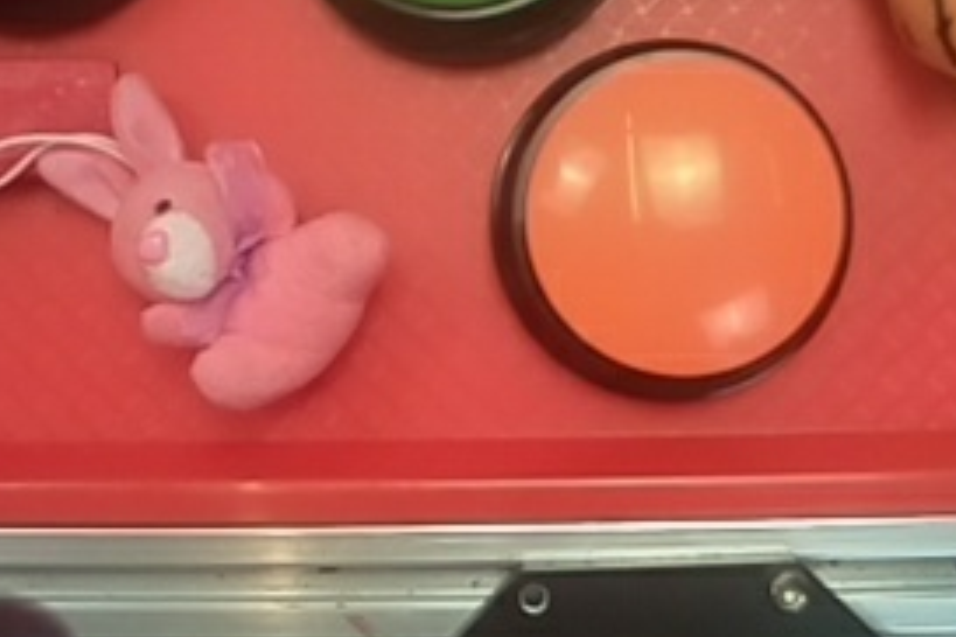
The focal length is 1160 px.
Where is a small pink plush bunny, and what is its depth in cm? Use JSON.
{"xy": [260, 292], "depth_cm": 25.7}
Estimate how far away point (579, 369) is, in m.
0.277
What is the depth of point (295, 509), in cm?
27.3
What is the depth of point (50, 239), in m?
0.283
